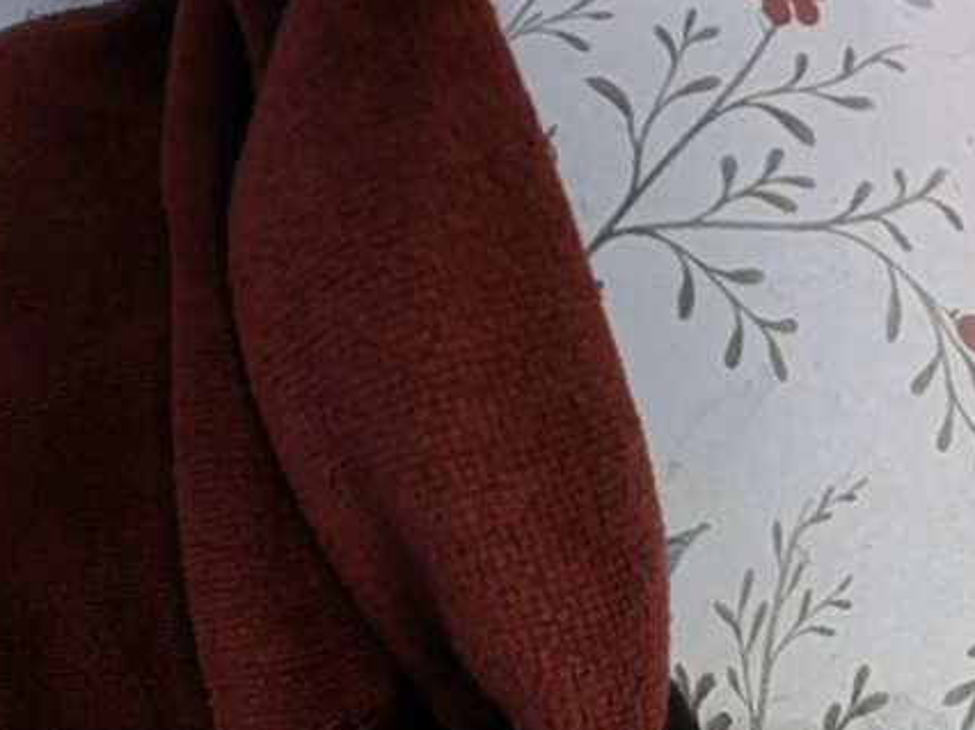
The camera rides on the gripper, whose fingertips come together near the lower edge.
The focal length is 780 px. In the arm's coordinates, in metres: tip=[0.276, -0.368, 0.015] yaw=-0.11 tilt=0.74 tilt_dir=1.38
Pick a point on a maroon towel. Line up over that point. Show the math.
Maroon towel: at (259, 474)
Spot straight below the gripper: (593, 708)
Gap right in the picture ≈ -0.042 m
Gap up in the picture ≈ 0.030 m
Picture right, in the arm's axes = (cos(yaw), sin(yaw)) = (cos(-0.11), sin(-0.11)) = (0.994, -0.110)
Picture up, in the arm's axes = (-sin(yaw), cos(yaw)) = (0.110, 0.994)
Move = gap right × picture right + gap up × picture up = -0.042 × (0.994, -0.110) + 0.030 × (0.110, 0.994) = (-0.038, 0.034) m
New position = tip + move = (0.276, -0.368) + (-0.038, 0.034) = (0.238, -0.334) m
Length of the move = √((-0.038)² + 0.034²) = 0.051 m
Lined up before moving (within 0.02 m)? 0.051 ≥ 0.02, so no
